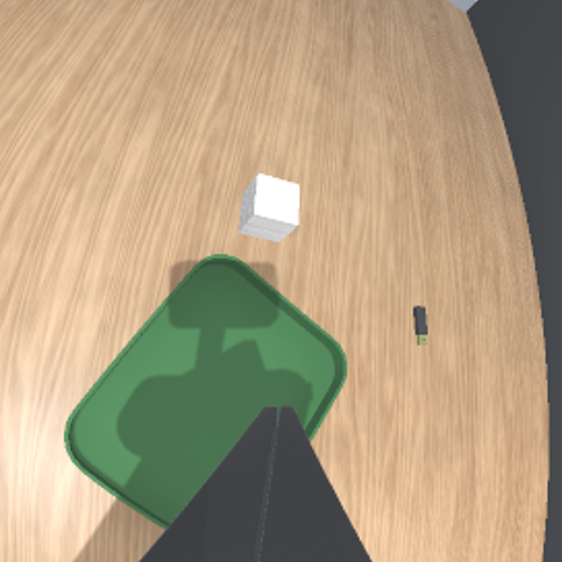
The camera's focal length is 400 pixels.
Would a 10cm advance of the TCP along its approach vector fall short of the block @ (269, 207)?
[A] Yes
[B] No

A

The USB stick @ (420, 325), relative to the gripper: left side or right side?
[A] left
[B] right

B

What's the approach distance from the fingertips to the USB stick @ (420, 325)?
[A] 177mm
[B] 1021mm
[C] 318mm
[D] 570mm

C

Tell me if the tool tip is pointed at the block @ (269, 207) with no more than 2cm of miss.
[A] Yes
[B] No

B

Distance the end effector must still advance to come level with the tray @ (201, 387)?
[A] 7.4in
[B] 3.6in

A

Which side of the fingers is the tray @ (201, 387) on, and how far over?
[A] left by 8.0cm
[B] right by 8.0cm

A

